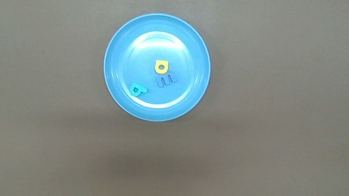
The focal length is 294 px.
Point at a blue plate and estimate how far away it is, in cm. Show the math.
Position in the image: (142, 51)
Edges: (157, 13), (157, 121)
Apparent size = 121 − 13 = 108 px
Physical size ≈ 19.8 cm
Depth = focal length × physical size ÷ apparent size = 294 × 19.8 ÷ 108 = 53.9 cm
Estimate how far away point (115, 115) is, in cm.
58.8
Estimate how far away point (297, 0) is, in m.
0.536
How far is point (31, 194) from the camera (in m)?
0.628
